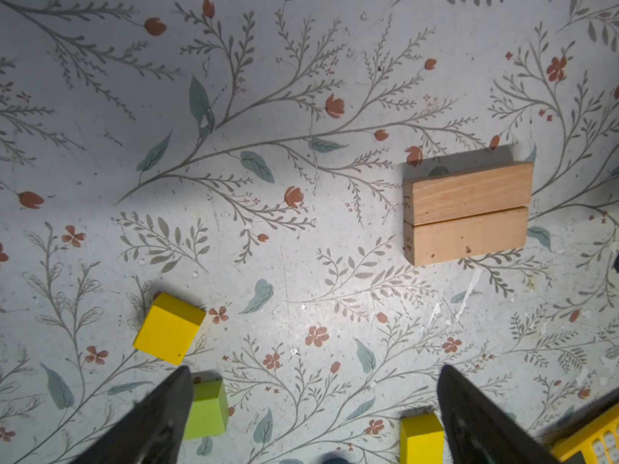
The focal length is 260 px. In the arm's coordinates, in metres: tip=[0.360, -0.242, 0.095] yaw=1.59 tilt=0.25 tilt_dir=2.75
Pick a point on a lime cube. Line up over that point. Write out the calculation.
Lime cube: pixel (206, 410)
Spot straight below the gripper: (299, 283)
Error right in the image ~ -0.063 m
Error up in the image ~ -0.077 m
Image right, in the arm's axes = (cos(yaw), sin(yaw)) = (cos(1.59), sin(1.59)) = (-0.019, 1.000)
Image up, in the arm's axes = (-sin(yaw), cos(yaw)) = (-1.000, -0.019)
Move = error right * image right + error up * image up = -0.063 * (-0.019, 1.000) + (-0.077) * (-1.000, -0.019) = (0.078, -0.062) m
Target = tip + move = (0.360, -0.242) + (0.078, -0.062) = (0.438, -0.304) m
Length of the move = sqrt(0.078**2 + (-0.062)**2) = 0.100 m
Already lined up (within 0.02 m)? 0.100 >= 0.02, so no
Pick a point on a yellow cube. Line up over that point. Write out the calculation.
Yellow cube: pixel (169, 329)
Spot straight below the gripper: (299, 283)
Error right in the image ~ -0.078 m
Error up in the image ~ -0.017 m
Image right, in the arm's axes = (cos(yaw), sin(yaw)) = (cos(1.59), sin(1.59)) = (-0.019, 1.000)
Image up, in the arm's axes = (-sin(yaw), cos(yaw)) = (-1.000, -0.019)
Move = error right * image right + error up * image up = -0.078 * (-0.019, 1.000) + (-0.017) * (-1.000, -0.019) = (0.018, -0.078) m
Target = tip + move = (0.360, -0.242) + (0.018, -0.078) = (0.378, -0.320) m
Length of the move = sqrt(0.018**2 + (-0.078)**2) = 0.080 m
Already lined up (within 0.02 m)? 0.080 >= 0.02, so no
